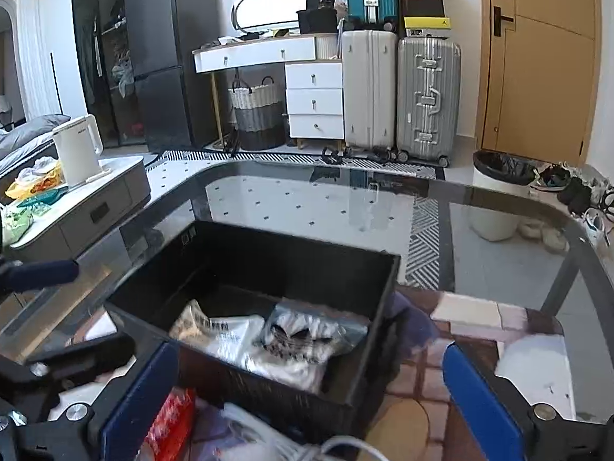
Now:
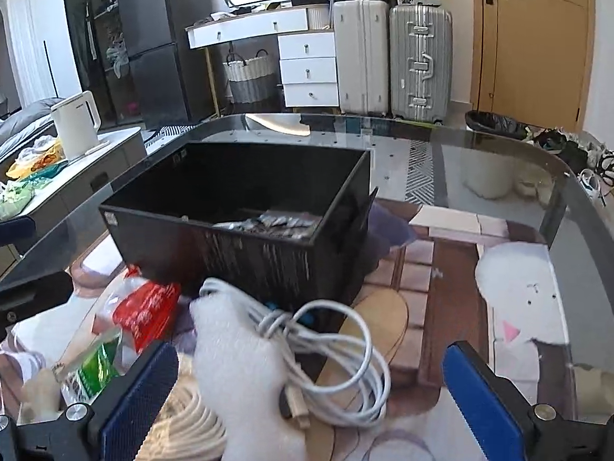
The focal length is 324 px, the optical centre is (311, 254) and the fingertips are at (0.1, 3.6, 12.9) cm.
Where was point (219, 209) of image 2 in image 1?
[231, 288]
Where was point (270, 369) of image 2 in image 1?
out of view
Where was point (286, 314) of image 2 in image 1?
[314, 449]
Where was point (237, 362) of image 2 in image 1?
out of view
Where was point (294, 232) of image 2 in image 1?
[317, 348]
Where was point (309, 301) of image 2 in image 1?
[337, 435]
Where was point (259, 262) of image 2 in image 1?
[288, 401]
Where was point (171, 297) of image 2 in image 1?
[187, 408]
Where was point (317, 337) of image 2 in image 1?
out of view
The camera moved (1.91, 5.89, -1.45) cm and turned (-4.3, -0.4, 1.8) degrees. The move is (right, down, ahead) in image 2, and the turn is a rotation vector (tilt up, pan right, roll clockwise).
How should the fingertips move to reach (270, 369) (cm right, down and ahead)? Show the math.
Same point in image 1: out of view, so can't triangulate
Depth by eye: about 13.1 cm
Right of the camera: about -1.7 cm
Down from the camera: about 4.9 cm
Offset = (right, down, depth) - fingertips = (-1.7, 4.9, 13.1) - (0.1, 3.6, 12.9) = (-1.8, 1.3, 0.2) cm
If I closed now, would that point be between the fingertips? maybe
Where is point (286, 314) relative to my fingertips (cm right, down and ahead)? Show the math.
Same point in image 1: (314, 449)
Lens distortion: too large to triangulate
Depth by eye: about 16.9 cm
Right of the camera = (x - centre x) * depth / focal length = (286 - 311) * 16.9 / 324 = -1.3 cm
Down from the camera = (y - centre y) * depth / focal length = (314 - 254) * 16.9 / 324 = 3.1 cm
Offset = (right, down, depth) - fingertips = (-1.3, 3.1, 16.9) - (0.1, 3.6, 12.9) = (-1.4, -0.5, 4.0) cm
If I closed now, would that point be between the fingertips? no
